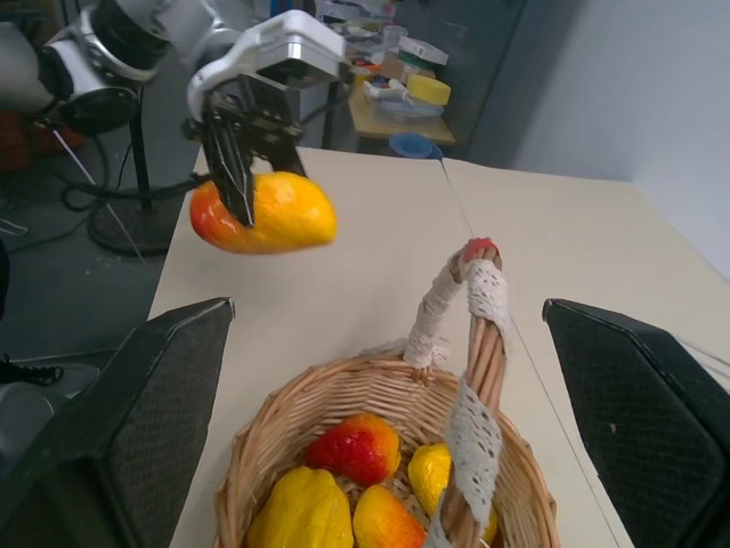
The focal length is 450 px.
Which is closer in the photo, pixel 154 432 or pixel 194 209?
pixel 154 432

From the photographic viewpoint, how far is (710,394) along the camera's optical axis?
0.199ft

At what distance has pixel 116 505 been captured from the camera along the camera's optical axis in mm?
55

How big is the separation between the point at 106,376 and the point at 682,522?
0.268ft

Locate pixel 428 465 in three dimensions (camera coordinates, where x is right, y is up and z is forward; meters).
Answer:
(0.045, -0.126, 0.293)

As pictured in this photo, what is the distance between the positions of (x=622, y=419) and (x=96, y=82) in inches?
15.54

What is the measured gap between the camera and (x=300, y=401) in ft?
0.93

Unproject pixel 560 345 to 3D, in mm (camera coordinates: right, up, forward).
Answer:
(44, -16, 97)

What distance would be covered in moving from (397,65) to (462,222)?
699 millimetres

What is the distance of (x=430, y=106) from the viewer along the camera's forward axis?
1.09 meters

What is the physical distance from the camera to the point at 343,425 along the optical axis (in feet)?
1.00

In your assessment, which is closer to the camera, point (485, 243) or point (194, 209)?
point (485, 243)

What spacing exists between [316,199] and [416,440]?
19.5 cm

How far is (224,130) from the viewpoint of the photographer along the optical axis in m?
0.25

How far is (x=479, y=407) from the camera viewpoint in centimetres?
14.7

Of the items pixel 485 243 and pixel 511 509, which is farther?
pixel 511 509

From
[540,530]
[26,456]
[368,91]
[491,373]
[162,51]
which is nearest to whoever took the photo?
[26,456]

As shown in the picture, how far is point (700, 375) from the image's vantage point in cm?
6.4

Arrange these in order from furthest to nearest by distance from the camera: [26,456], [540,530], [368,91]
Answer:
[368,91]
[540,530]
[26,456]

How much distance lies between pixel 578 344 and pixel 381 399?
248 mm

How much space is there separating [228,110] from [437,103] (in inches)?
36.82

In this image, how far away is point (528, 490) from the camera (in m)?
0.26

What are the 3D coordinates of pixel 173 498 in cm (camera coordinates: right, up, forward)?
(-2.8, -3.5, 6.8)
